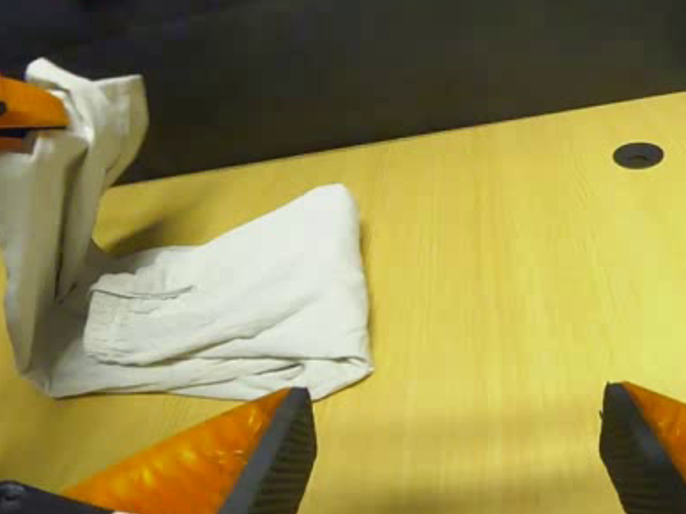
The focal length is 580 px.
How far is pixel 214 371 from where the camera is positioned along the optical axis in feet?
1.51

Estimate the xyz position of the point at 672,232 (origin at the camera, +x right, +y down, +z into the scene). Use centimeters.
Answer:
(28.2, -1.5, 43.0)

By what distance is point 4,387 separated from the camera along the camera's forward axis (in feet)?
1.75

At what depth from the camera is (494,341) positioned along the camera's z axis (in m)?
0.41

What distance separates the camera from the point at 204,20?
1.920 feet

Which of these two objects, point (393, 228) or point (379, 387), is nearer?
point (379, 387)

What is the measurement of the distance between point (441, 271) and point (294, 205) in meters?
0.17

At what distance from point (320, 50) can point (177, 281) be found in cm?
33.1

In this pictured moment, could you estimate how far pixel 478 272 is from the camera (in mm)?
479

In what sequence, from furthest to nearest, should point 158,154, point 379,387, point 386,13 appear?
1. point 158,154
2. point 386,13
3. point 379,387

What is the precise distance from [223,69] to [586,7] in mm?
434

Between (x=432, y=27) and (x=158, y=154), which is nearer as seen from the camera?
(x=432, y=27)

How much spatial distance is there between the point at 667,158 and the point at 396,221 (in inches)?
11.62

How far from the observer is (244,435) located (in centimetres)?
14.1

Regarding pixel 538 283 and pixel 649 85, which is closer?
pixel 538 283

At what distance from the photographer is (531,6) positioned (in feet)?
1.73

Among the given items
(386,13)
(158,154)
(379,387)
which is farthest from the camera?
(158,154)

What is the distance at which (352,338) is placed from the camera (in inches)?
17.49

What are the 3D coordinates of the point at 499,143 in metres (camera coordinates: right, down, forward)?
(0.183, -0.149, 0.634)

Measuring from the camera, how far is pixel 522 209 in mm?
527

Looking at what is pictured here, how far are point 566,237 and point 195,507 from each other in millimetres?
441

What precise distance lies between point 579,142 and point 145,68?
1.765ft

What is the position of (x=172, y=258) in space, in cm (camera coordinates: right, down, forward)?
(-18.4, 0.8, 59.5)
